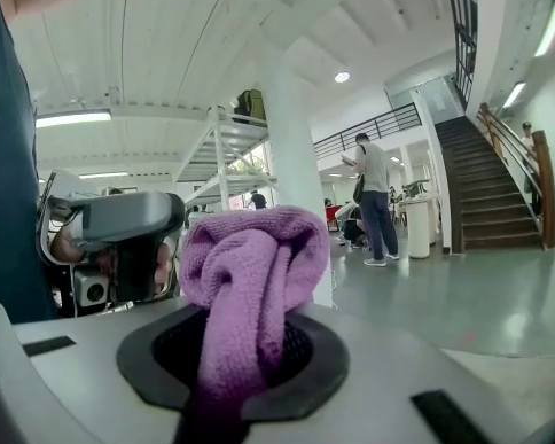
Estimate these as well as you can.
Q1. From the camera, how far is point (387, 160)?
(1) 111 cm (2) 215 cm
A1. (2) 215 cm

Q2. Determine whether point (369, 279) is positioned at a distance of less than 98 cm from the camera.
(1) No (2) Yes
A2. (1) No

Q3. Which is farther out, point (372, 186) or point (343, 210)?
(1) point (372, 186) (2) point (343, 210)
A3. (2) point (343, 210)

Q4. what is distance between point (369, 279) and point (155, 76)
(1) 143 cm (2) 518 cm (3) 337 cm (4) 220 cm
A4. (3) 337 cm

